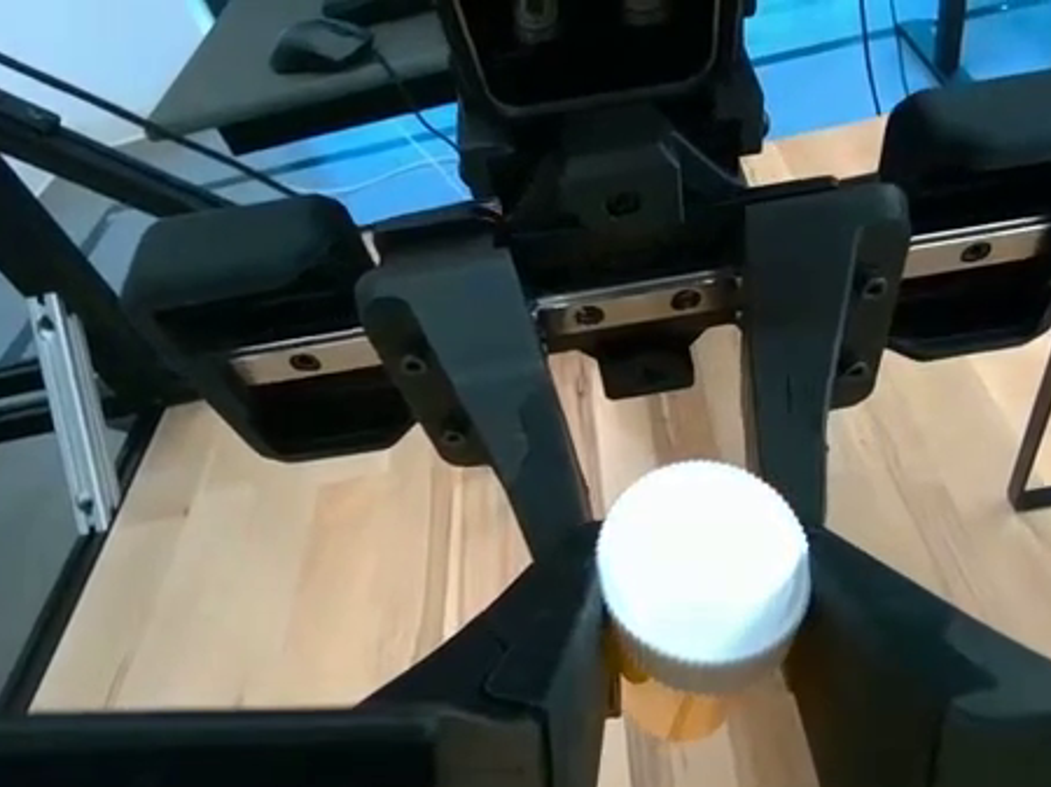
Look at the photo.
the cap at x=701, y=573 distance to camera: 9 cm.
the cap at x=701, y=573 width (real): 3 cm.
